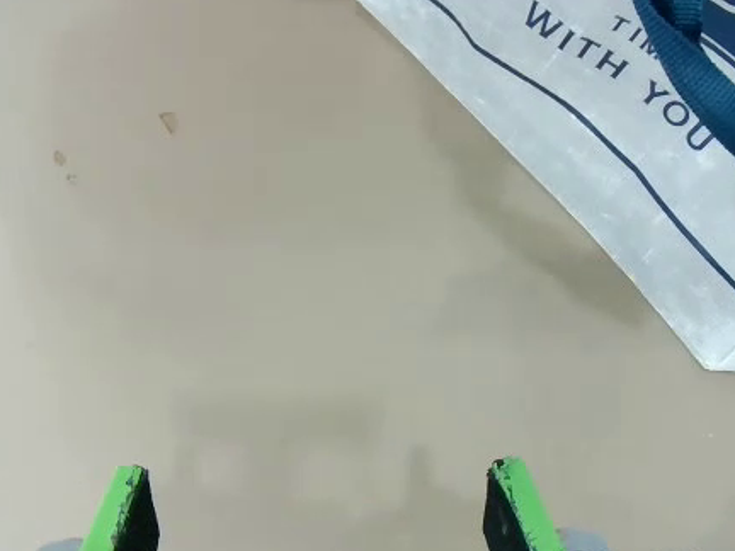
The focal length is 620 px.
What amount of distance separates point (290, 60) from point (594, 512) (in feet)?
0.802

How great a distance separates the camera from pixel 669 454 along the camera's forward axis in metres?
0.239

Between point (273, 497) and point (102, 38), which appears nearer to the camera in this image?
point (273, 497)

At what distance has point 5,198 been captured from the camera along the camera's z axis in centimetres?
27.3

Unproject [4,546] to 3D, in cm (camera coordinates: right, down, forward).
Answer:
(-17.5, 13.2, 24.2)

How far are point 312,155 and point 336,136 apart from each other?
1.4 cm

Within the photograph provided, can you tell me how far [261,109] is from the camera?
10.76 inches

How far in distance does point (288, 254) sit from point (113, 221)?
0.085m

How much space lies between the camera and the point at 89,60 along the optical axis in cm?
28.4

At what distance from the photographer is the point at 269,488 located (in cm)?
24.4

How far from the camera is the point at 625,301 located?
25.1cm

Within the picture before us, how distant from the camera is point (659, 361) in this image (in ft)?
0.808

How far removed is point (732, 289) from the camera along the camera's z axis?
0.699ft

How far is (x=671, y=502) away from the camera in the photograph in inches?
9.25

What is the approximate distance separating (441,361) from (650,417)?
0.314 ft

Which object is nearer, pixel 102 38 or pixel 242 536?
pixel 242 536

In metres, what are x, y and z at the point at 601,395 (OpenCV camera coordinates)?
(0.099, 0.050, 0.245)

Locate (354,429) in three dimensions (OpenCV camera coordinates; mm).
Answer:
(-5, 63, 247)

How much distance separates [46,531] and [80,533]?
0.062ft

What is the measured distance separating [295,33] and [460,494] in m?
0.222
